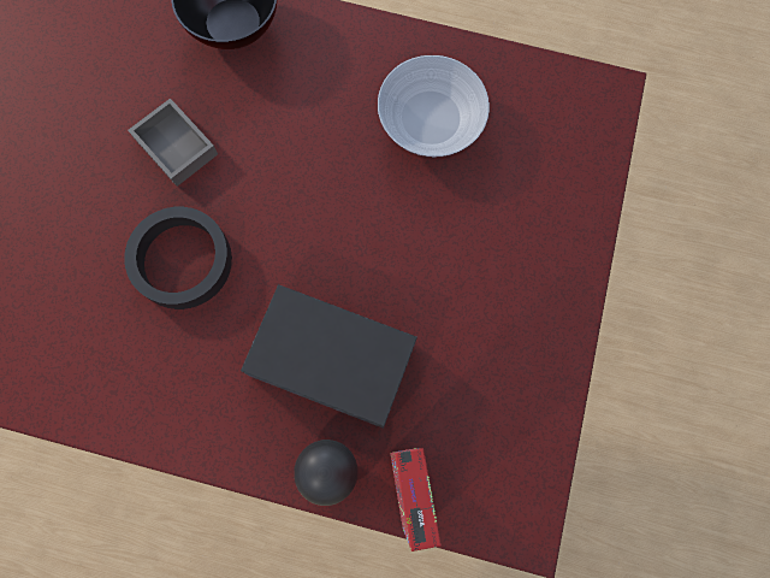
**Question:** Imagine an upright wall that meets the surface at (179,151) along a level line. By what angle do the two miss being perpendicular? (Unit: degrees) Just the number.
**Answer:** 0

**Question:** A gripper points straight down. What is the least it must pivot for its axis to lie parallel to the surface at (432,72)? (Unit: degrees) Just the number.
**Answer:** 46

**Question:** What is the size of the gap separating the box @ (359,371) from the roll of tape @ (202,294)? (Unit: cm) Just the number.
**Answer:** 5.8

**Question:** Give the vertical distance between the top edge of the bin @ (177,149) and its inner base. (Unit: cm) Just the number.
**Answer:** 1.6

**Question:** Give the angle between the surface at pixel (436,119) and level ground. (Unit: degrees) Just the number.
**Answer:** 0

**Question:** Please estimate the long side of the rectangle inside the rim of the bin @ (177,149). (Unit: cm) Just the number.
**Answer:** 6.3

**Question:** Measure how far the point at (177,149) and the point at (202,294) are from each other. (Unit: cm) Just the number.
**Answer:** 16.5

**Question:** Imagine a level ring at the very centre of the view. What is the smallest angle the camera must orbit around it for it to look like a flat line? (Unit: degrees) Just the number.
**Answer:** 76

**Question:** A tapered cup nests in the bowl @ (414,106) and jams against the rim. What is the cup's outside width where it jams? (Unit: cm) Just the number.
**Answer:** 11.1

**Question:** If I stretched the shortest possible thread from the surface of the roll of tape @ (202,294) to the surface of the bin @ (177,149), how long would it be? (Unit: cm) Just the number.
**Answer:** 3.2

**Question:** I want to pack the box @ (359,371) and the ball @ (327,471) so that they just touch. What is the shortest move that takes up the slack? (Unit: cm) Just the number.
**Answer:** 2.6

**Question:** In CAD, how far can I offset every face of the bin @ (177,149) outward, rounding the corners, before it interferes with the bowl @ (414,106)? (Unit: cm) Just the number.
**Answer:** 17.0

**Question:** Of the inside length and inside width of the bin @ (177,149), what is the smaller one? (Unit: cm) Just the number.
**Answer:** 4.6

